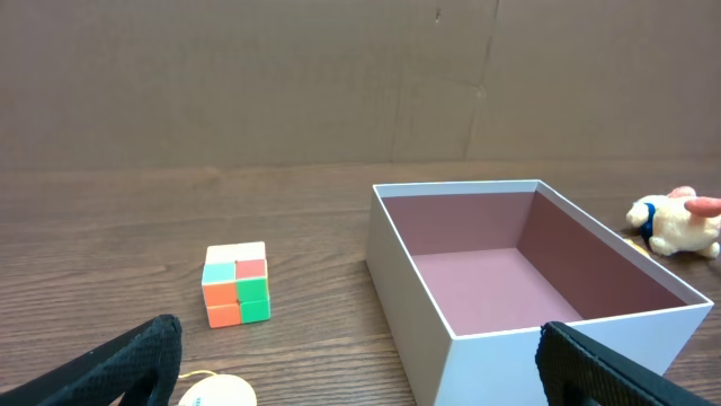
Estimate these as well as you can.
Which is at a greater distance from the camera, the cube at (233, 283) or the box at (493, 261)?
box
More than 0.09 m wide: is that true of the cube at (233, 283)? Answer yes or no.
No
